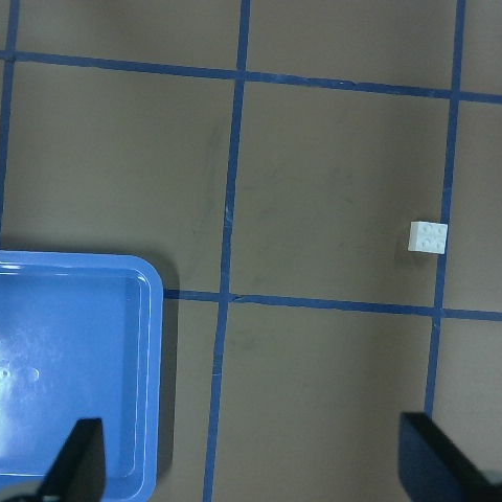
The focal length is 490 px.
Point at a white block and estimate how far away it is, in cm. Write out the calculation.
Location: (427, 235)
Edges: (410, 235), (446, 239)
Size in pixels = √((446 - 410)² + (239 - 235)²) = 36 px
Real size ≈ 3.7 cm
Depth = focal length × real size / size in pixels = 490 × 3.7 / 36 = 50.4 cm
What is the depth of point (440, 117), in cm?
53.0
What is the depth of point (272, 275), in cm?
52.7
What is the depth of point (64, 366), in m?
0.52
